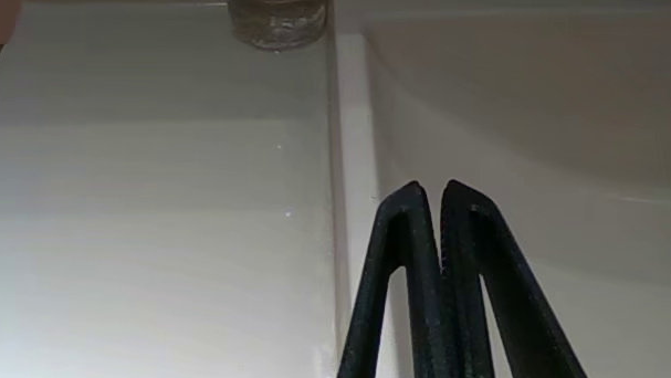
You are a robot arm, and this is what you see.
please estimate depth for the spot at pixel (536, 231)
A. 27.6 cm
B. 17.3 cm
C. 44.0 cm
C
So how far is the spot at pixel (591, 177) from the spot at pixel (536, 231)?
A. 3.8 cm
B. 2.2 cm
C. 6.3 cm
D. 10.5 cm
C
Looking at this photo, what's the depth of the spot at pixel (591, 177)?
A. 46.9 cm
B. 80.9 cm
A
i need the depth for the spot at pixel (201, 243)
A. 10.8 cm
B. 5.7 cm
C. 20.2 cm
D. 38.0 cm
D
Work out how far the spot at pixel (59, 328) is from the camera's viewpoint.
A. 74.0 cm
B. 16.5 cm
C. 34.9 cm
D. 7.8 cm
C
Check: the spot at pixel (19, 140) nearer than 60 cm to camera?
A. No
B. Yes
B
